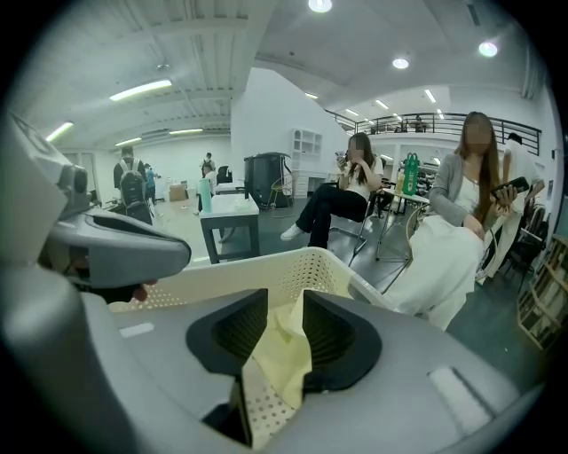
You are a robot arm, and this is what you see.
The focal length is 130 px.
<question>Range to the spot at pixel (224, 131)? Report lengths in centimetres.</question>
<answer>Approx. 415.2 centimetres</answer>
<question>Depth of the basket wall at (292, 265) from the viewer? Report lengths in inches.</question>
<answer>Approx. 9.3 inches</answer>
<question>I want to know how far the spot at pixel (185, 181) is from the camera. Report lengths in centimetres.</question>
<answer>Approx. 434.3 centimetres</answer>
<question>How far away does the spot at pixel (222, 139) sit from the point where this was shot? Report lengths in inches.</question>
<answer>Approx. 169.4 inches</answer>
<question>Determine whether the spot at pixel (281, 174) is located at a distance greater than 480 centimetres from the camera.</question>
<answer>No</answer>
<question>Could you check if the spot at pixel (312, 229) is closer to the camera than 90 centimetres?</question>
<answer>No</answer>
